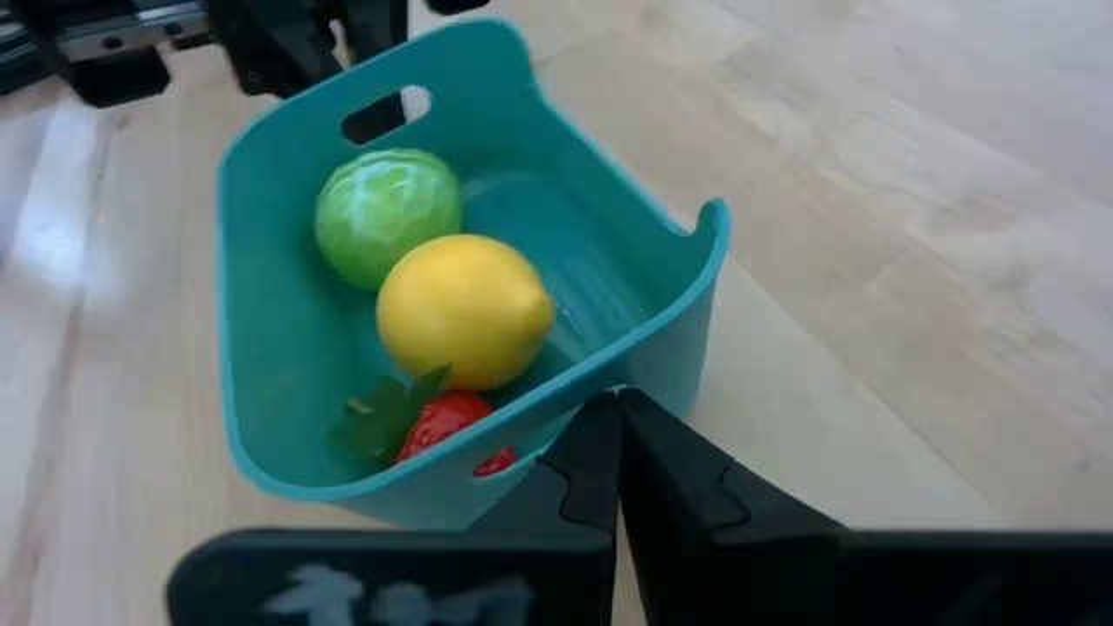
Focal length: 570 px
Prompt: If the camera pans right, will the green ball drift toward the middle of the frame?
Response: No.

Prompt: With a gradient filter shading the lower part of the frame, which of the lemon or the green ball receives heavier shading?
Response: The lemon.

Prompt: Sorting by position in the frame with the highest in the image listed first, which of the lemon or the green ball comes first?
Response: The green ball.

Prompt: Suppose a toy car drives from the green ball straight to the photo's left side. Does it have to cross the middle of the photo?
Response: No.

